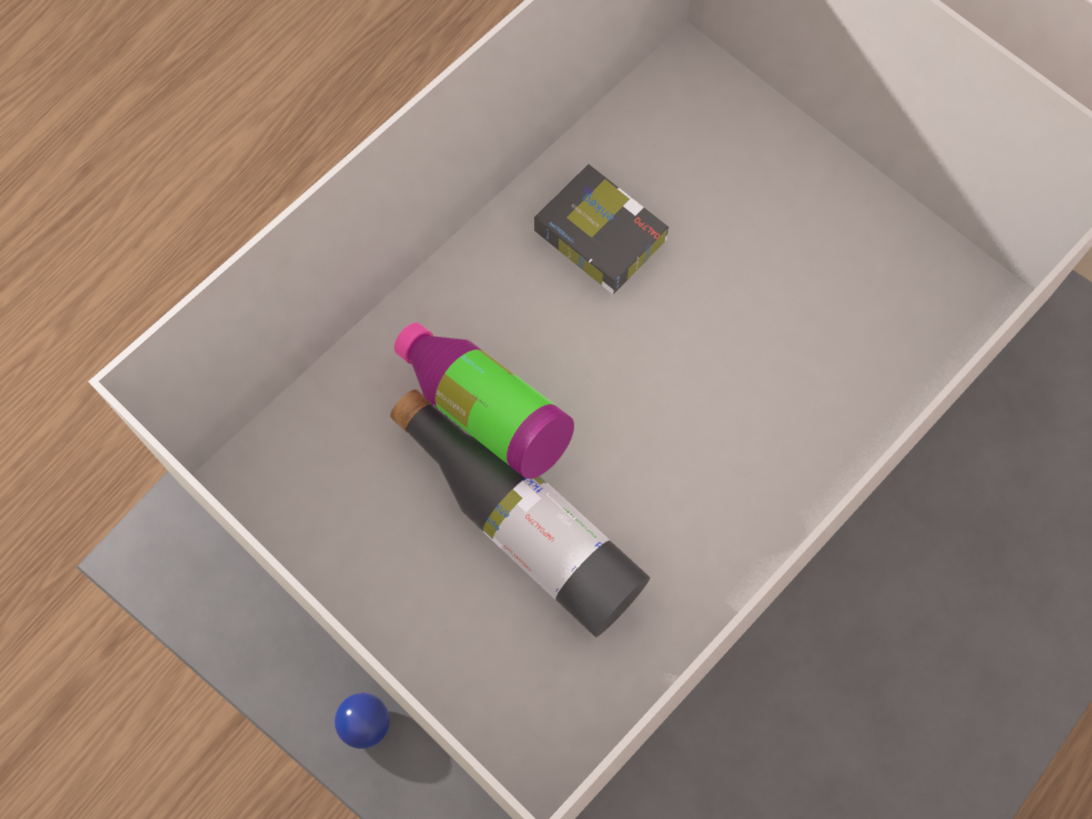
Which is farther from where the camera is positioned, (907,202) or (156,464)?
(156,464)

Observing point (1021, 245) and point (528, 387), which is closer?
point (528, 387)

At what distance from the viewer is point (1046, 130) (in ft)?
3.173

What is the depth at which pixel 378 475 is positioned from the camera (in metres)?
1.068

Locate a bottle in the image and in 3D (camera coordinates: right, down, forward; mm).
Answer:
(487, 400), at (-43, -6, 989)

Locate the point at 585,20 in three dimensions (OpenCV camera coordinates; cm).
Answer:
(3.1, -30.0, 104.9)

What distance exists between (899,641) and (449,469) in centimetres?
36.3

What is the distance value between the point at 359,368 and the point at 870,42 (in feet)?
1.553

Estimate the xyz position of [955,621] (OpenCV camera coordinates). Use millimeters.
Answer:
(310, 160, 1030)

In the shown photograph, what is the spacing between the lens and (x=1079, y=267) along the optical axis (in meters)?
1.271

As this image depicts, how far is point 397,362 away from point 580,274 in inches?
6.62

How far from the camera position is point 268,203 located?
192.3 centimetres

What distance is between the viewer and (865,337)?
3.629 feet

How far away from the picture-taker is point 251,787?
165.1 centimetres

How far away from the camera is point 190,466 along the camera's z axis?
1.056 m

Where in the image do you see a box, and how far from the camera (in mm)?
(601, 228), 1112 mm

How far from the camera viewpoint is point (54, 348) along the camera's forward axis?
1.849 m

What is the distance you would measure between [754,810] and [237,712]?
0.883m

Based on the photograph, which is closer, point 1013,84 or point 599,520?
point 1013,84
